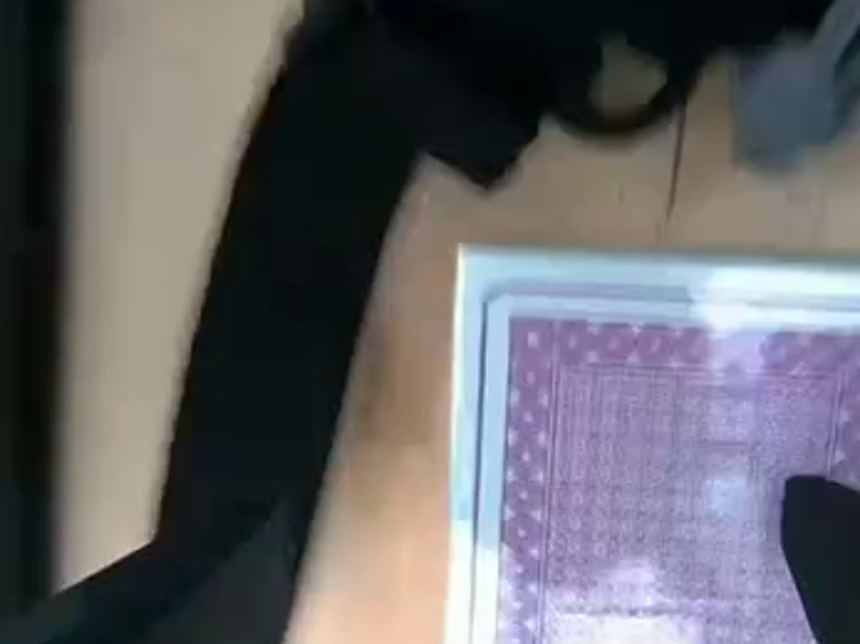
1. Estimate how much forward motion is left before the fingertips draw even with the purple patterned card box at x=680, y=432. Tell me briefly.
The purple patterned card box at x=680, y=432: 1.6 cm.
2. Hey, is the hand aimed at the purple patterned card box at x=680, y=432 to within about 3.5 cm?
yes
